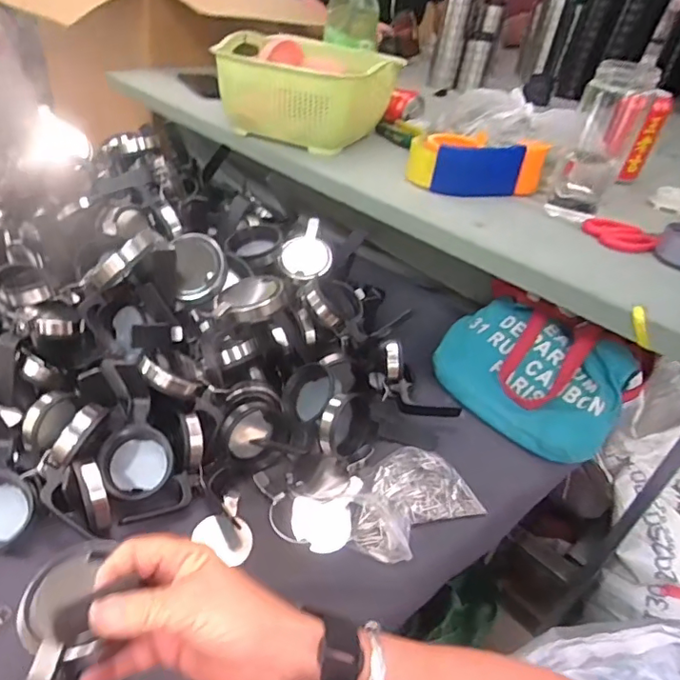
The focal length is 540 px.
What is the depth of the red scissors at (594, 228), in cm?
63.7
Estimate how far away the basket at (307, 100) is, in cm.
79.9
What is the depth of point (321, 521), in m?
0.519
